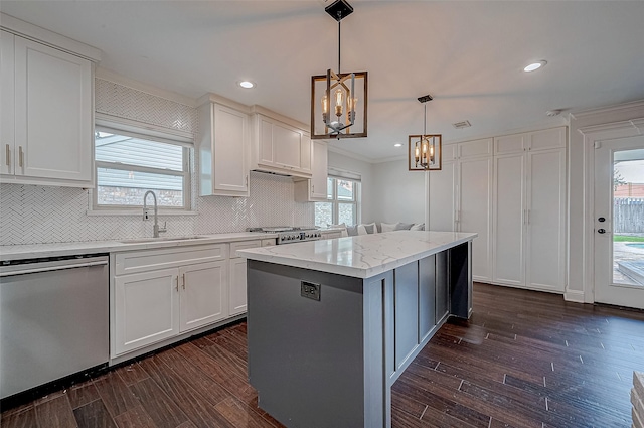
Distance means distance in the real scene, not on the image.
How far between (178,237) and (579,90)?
4588 mm

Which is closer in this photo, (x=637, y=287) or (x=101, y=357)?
(x=101, y=357)

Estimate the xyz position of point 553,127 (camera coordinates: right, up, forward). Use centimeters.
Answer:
(336, 125, 395)

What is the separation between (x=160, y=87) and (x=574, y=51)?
12.4ft

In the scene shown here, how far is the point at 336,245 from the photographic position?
203 cm

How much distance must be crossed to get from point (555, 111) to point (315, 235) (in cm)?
351

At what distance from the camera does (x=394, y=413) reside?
1640mm

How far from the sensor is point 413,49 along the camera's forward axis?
2.20 metres

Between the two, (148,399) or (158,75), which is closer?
(148,399)

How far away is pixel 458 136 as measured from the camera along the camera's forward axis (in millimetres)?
4613

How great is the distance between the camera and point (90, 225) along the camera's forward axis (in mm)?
2422

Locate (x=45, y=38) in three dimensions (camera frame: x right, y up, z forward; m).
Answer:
(-1.99, 1.26, 1.96)

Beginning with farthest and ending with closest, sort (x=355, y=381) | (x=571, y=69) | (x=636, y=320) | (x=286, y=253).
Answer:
(x=636, y=320) → (x=571, y=69) → (x=286, y=253) → (x=355, y=381)

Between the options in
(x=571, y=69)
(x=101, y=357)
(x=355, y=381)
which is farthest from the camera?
(x=571, y=69)

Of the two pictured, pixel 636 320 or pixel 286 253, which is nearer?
pixel 286 253

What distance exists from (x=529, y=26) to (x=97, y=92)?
11.7 feet

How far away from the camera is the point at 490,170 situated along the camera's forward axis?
4.44 meters

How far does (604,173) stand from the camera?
3.43 meters

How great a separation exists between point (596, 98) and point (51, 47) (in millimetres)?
5247

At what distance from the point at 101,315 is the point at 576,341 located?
13.2 feet

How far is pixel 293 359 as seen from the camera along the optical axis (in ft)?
4.91

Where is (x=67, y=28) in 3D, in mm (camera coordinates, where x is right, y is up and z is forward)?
(-1809, 1318, 1938)

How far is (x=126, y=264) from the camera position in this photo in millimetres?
2150
